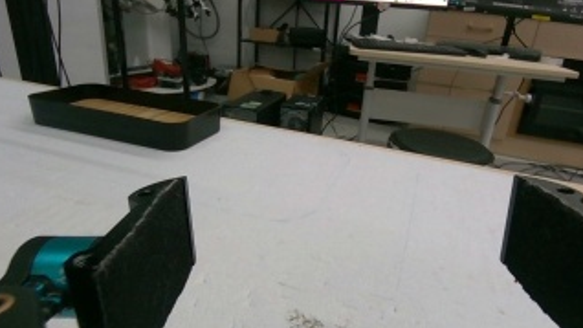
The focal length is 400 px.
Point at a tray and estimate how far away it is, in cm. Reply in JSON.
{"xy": [167, 123], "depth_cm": 39.0}
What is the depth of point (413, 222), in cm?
30.7
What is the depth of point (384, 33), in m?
2.826
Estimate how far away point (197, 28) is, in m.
3.334
